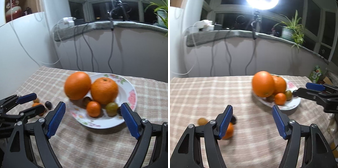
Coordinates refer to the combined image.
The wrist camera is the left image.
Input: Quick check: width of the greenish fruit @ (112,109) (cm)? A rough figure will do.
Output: About 3 cm
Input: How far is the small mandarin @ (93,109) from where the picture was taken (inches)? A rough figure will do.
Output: About 7 in
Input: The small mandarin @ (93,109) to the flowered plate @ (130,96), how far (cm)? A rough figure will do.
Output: About 10 cm
